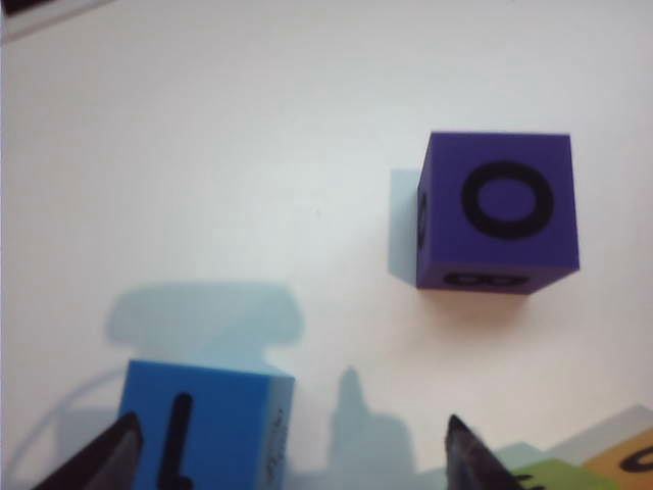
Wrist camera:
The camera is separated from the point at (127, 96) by 9.9 in.
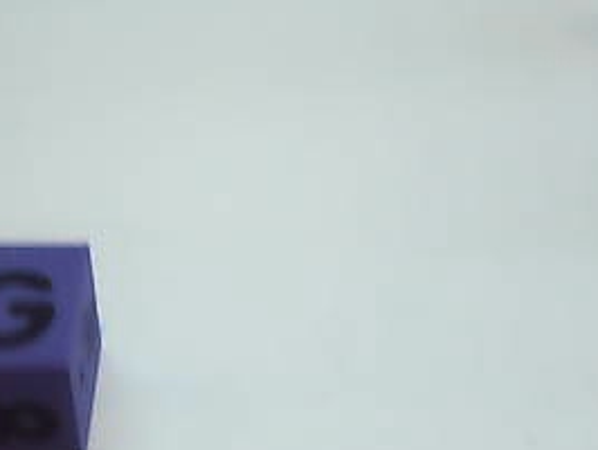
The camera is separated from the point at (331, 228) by 16.0 in.
